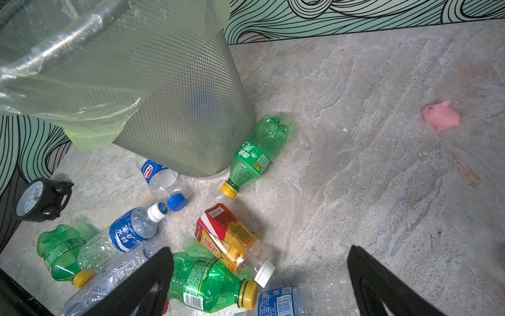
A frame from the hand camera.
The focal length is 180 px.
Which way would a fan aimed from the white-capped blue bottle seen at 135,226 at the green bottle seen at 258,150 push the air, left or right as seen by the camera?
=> Right
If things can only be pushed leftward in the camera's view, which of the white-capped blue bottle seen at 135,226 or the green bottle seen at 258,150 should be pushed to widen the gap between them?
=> The white-capped blue bottle
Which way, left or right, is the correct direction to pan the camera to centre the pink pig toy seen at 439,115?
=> Right
